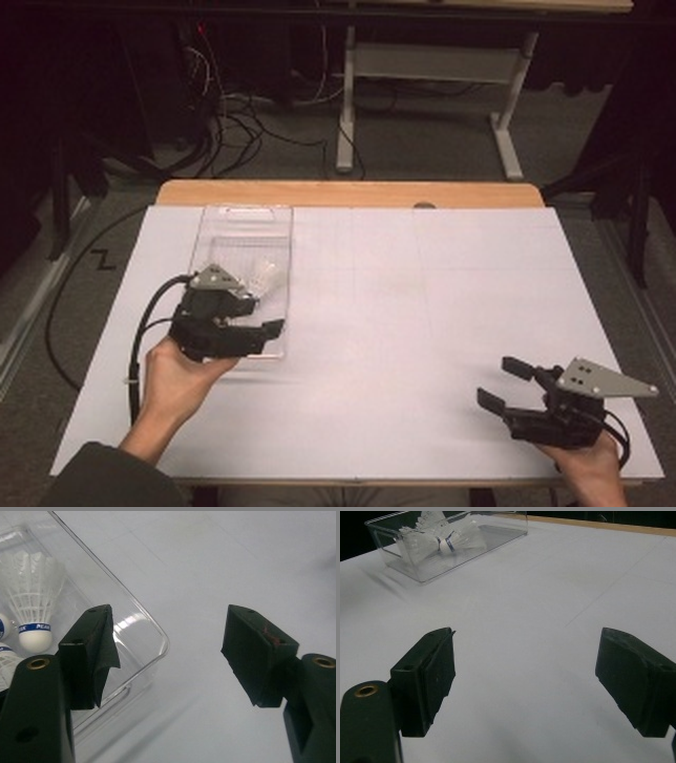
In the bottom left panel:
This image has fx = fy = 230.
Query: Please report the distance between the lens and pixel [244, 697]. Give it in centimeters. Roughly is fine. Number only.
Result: 23
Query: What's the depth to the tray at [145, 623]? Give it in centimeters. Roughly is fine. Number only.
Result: 24
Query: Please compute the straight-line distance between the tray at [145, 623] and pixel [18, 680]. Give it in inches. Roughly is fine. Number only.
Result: 7
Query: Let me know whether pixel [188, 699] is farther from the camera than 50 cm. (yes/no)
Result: No
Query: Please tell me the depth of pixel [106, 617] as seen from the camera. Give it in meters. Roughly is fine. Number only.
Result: 0.10
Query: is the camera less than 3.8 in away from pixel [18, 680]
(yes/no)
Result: Yes
